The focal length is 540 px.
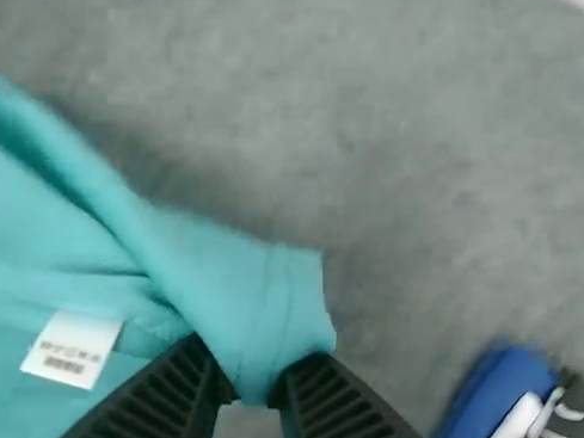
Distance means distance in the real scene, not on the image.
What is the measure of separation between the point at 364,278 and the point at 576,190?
0.493 feet

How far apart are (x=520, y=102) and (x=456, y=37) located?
0.052 meters

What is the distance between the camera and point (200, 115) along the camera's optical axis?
242mm

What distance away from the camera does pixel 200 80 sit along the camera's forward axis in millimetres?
246

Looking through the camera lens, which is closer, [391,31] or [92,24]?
[92,24]

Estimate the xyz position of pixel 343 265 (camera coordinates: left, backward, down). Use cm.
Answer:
(-2.4, -25.3, 2.2)

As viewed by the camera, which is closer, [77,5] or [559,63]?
[77,5]

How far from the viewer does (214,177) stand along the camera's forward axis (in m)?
0.239

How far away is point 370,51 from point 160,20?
0.350 ft

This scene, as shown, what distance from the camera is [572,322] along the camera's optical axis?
0.970 ft

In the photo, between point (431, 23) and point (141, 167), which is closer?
point (141, 167)

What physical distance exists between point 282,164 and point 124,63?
81 millimetres

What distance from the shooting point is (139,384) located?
0.101m

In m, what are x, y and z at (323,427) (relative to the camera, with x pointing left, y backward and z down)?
(-0.006, -0.094, 0.037)

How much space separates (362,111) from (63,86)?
0.138m

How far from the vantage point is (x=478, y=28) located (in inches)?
12.35

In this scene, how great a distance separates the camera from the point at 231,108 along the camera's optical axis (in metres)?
0.248

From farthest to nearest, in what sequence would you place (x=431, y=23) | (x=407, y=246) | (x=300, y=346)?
(x=431, y=23), (x=407, y=246), (x=300, y=346)

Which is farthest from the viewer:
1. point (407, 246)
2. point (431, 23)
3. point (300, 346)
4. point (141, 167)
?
point (431, 23)

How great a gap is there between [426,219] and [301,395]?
184 mm

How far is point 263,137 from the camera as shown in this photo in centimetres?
25.1

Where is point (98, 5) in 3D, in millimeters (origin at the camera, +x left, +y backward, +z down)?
(83, -236, -92)

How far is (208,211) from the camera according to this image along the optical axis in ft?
0.772
